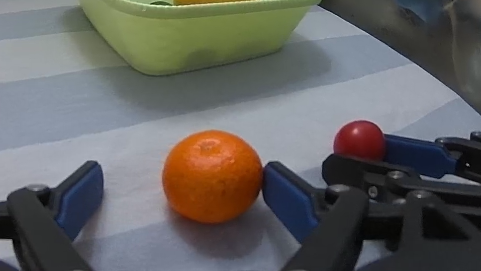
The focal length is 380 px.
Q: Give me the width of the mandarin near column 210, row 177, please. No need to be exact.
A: 4 centimetres
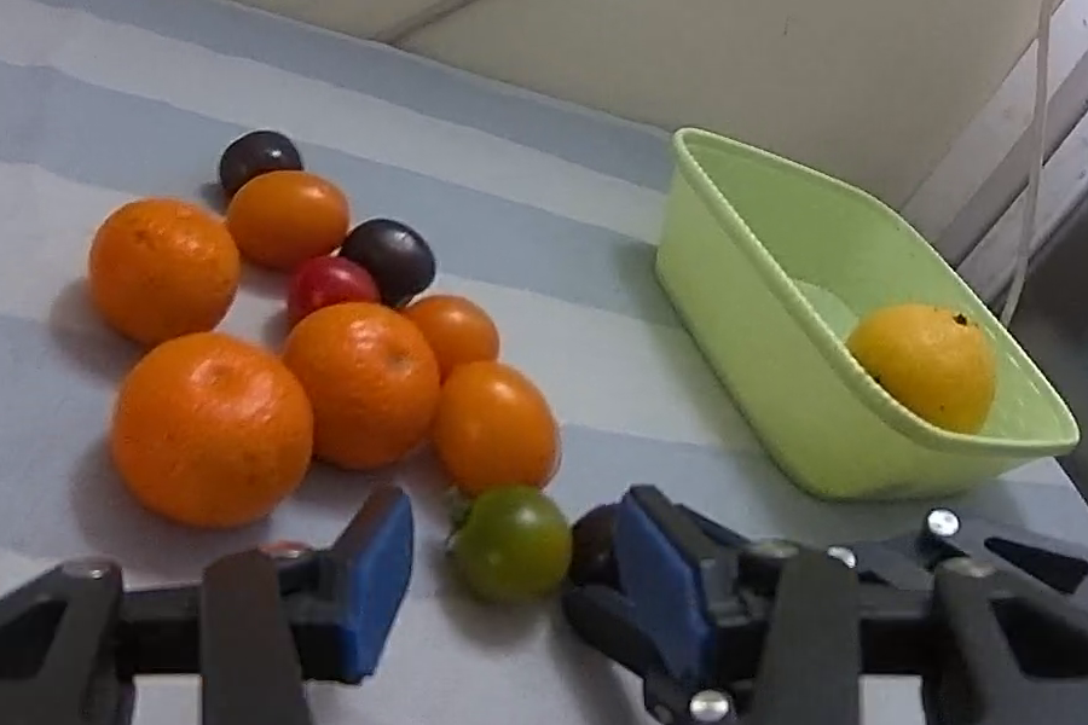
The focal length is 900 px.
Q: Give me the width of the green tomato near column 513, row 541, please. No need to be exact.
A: 3 centimetres
